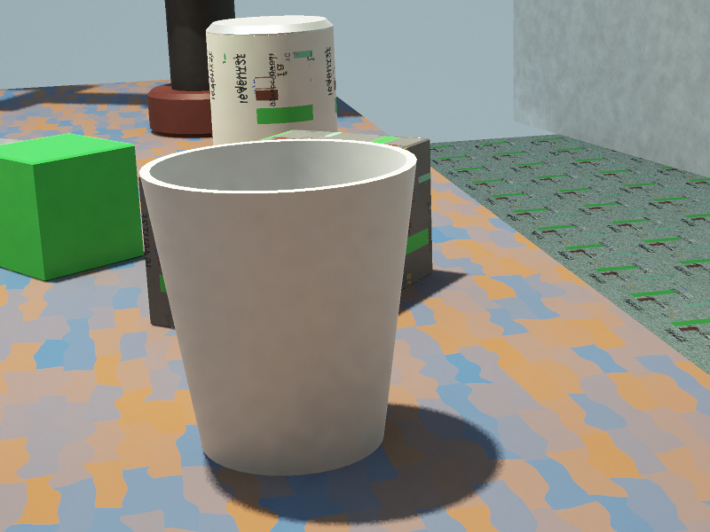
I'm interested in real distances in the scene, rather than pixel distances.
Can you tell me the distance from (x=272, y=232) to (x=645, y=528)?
135 mm

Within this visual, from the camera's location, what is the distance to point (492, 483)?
38.8 centimetres

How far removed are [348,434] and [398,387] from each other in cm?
7.1

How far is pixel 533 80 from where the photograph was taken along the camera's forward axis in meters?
5.51

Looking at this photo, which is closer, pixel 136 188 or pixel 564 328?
pixel 564 328

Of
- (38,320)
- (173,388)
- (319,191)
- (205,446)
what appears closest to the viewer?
(319,191)

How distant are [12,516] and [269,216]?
11.9 cm

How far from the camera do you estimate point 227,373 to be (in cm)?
38.9

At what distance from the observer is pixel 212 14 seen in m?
1.00

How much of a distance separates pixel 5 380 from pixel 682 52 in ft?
14.03

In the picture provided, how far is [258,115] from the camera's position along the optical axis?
716 mm

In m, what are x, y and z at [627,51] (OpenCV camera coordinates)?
(1.032, -0.810, 4.803)

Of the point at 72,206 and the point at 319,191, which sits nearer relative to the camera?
the point at 319,191

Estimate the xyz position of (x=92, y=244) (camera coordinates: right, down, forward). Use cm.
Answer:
(-13.2, -1.1, 63.8)

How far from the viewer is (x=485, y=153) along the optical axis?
5.00 meters

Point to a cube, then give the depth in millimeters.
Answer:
[67, 206], 624 millimeters

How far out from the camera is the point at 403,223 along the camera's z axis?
39.3 cm

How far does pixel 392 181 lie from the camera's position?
379 mm
